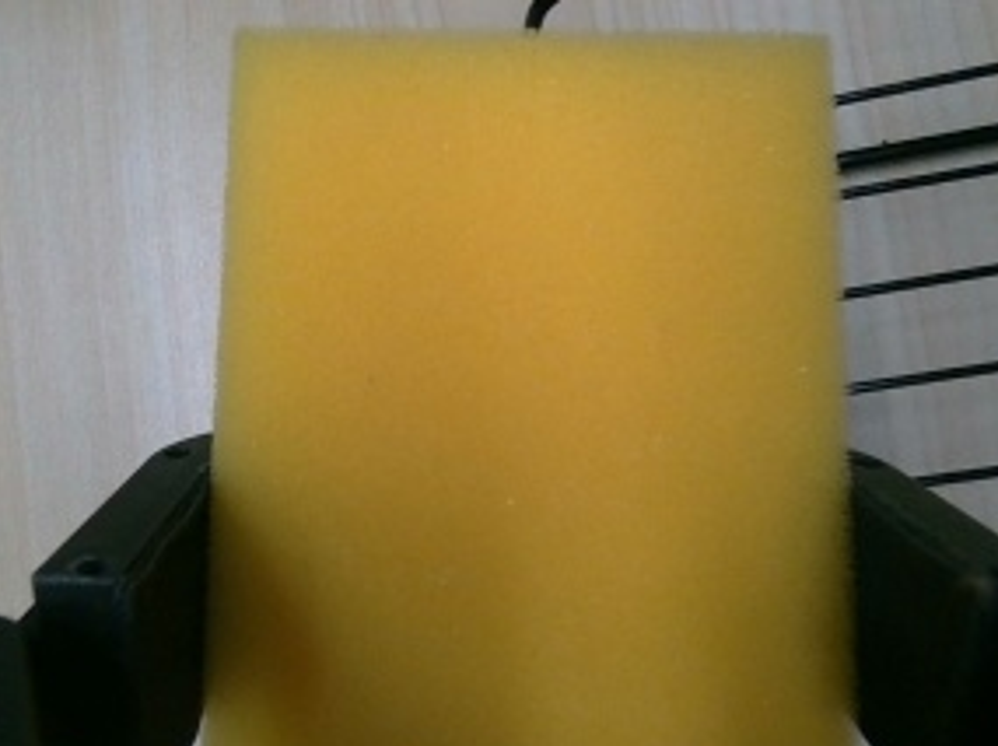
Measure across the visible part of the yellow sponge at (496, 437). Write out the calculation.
True size ≈ 5.8 cm
Opposite edges: (218, 437), (842, 437)
Size in the image = 842 - 218 = 624 px
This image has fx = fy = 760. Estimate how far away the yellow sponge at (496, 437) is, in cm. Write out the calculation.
Distance from the camera = focal length · true size / size in the image = 760 · 5.8 / 624 = 7.1 cm
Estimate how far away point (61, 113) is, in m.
0.197
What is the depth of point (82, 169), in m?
0.195
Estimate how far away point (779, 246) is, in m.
0.070
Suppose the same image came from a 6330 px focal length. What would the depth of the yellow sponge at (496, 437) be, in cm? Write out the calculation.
Distance from the camera = focal length · true size / size in the image = 6330 · 5.8 / 624 = 58.8 cm
